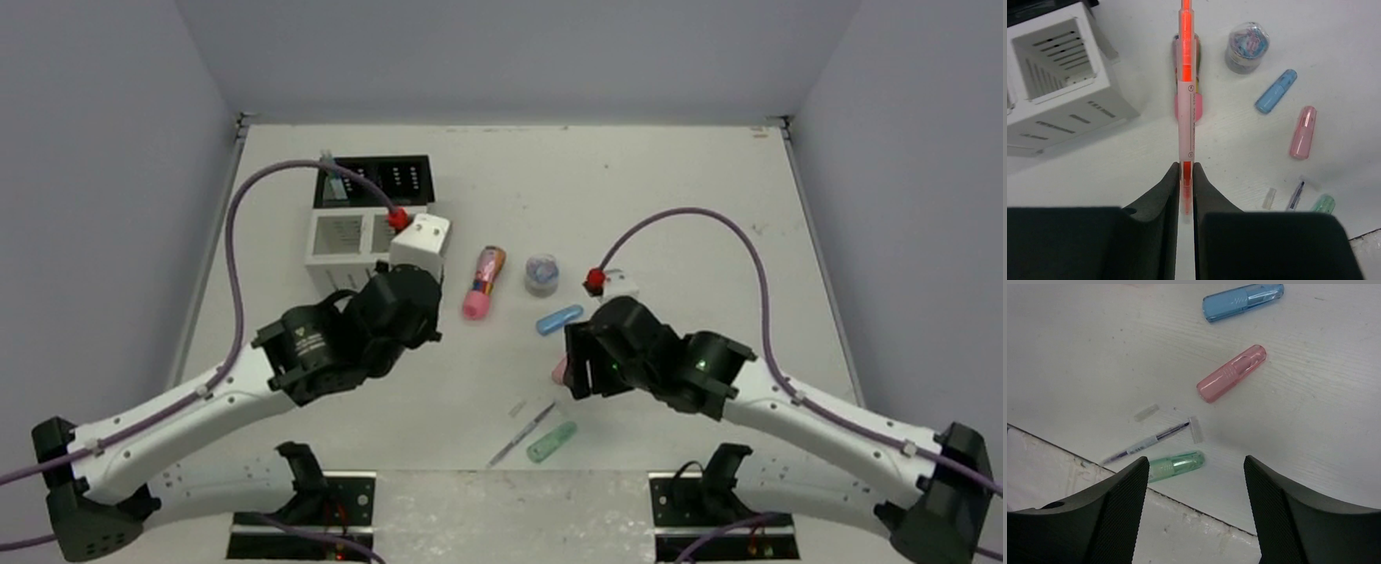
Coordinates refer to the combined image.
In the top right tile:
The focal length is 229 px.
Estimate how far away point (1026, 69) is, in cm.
25.2
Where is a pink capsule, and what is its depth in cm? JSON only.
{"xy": [1303, 132], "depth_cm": 34.8}
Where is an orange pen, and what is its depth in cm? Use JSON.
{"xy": [1187, 116], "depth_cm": 12.6}
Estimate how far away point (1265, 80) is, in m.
0.371
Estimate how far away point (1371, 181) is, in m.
0.349
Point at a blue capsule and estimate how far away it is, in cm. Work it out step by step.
Pixel: (1276, 92)
Opposite edges: (1259, 111), (1293, 70)
Size in the image = √((1293 − 1259)² + (111 − 70)²) = 53 px
Real size ≈ 8.8 cm
Distance = focal length × real size ÷ size in the image = 229 × 8.8 ÷ 53 = 38.0 cm
